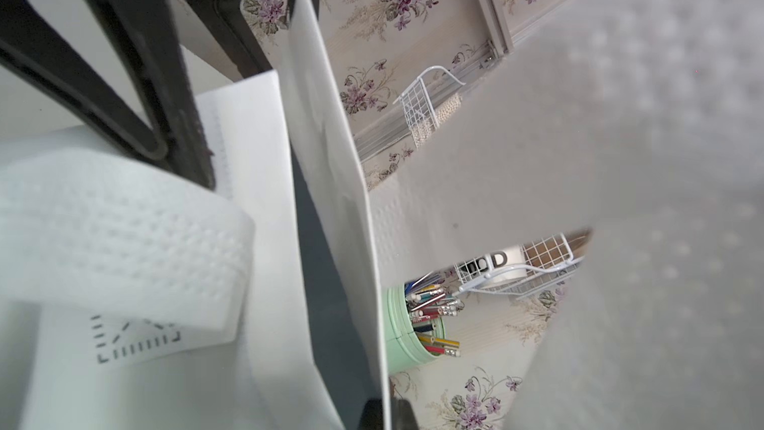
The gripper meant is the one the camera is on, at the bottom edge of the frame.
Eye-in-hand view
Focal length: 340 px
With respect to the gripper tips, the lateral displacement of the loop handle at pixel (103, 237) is 5 centimeters left.
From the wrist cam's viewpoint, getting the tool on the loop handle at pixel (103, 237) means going up.
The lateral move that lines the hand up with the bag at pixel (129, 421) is 6 centimeters left.
